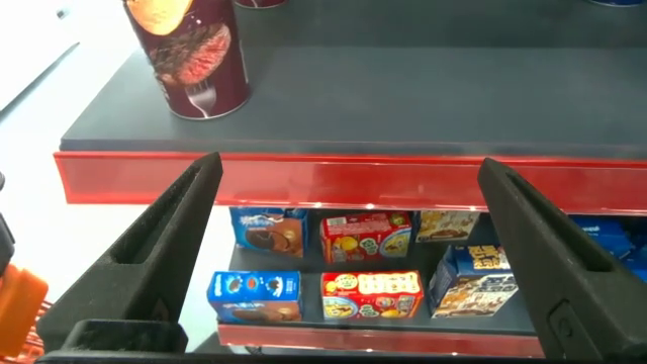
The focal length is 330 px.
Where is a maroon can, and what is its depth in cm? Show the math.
Pixel: (185, 28)
Opposite edges: (151, 62), (240, 44)
Size in the image = sqrt((240 - 151)^2 + (62 - 44)^2) = 91 px
True size: about 5.8 cm
Depth = focal length * true size / size in the image = 330 * 5.8 / 91 = 21.0 cm
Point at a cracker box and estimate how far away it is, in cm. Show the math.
Pixel: (362, 294)
Opposite edges: (323, 296), (423, 294)
Size in the image = sqrt((423 - 323)^2 + (296 - 294)^2) = 100 px
True size: about 14.7 cm
Depth = focal length * true size / size in the image = 330 * 14.7 / 100 = 48.5 cm
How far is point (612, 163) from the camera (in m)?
0.211
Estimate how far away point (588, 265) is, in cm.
8.2
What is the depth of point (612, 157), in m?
0.215
